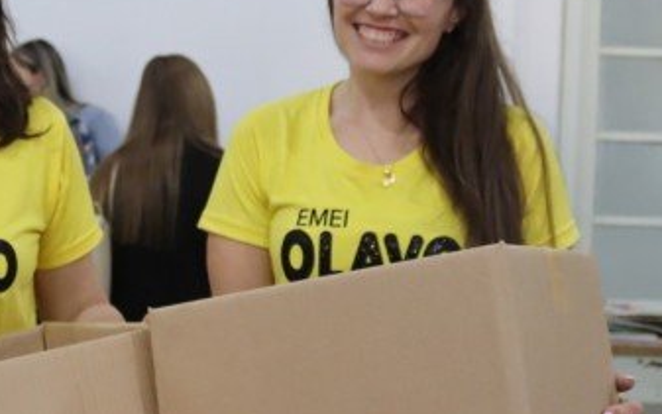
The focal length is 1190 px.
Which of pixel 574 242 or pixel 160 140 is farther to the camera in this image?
pixel 160 140

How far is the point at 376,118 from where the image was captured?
163cm

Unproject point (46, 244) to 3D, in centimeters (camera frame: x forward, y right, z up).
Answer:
(146, -35, -5)

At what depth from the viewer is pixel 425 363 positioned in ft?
3.19

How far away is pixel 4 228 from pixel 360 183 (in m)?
0.47

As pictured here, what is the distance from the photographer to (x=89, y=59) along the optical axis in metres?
4.46

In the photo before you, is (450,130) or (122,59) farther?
(122,59)

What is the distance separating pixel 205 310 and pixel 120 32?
3.58 m

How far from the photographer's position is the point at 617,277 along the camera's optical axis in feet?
13.8

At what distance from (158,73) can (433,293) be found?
2.32 m

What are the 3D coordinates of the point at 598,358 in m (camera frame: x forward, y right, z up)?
(1.12, 0.24, -0.14)

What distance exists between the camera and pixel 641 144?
4.19m

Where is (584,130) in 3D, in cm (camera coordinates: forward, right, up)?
(416, 84, 25)

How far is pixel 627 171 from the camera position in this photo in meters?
4.19

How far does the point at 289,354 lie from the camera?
100 centimetres

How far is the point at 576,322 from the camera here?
1.08 meters

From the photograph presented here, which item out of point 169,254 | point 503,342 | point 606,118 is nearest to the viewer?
point 503,342

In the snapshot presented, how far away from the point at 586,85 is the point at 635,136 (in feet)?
0.79

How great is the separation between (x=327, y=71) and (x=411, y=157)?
2.96 metres

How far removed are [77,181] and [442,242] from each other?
1.52 ft

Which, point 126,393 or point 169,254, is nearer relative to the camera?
point 126,393

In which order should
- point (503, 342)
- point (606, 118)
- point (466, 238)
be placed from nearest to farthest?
point (503, 342), point (466, 238), point (606, 118)

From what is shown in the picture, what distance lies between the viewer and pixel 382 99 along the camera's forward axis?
1.63 metres
